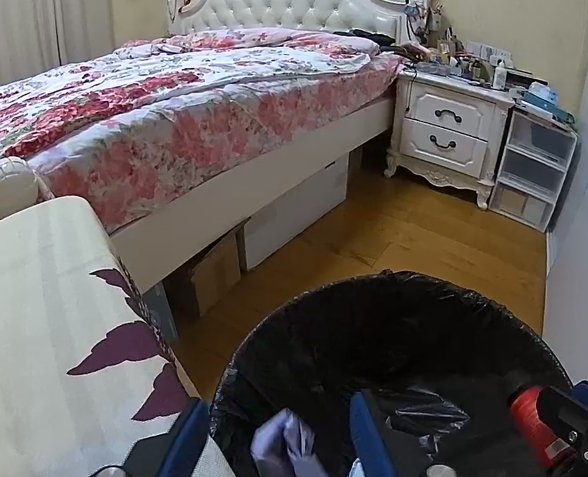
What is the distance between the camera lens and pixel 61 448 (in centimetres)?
11.3

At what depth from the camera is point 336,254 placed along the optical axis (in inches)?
50.47

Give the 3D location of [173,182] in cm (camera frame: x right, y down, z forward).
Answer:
(-24.0, -11.9, 72.8)

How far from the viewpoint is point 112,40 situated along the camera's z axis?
102.22 inches

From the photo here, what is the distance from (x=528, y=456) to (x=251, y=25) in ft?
8.304

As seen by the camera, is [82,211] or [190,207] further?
[190,207]

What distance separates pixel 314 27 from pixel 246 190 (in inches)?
60.40

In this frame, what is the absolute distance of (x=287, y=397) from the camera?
0.256 m

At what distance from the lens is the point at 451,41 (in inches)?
63.84

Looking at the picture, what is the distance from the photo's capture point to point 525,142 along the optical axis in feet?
4.628

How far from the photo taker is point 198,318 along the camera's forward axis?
1.004 meters

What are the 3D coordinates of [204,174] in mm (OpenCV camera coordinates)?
(-192, -144, 799)

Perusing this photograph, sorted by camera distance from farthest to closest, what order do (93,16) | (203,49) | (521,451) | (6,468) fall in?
(93,16)
(203,49)
(521,451)
(6,468)

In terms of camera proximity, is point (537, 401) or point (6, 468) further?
point (537, 401)

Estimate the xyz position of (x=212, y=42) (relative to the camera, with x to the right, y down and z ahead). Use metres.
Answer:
(-0.366, -0.950, 1.579)

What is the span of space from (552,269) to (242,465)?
140.0 cm

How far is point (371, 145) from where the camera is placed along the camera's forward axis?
1890 mm

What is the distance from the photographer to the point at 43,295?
19.0cm

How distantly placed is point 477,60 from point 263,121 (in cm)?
133.9

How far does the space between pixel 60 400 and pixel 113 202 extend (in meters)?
0.544

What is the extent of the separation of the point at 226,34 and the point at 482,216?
56.61 inches

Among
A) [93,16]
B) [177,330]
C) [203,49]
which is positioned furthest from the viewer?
[93,16]
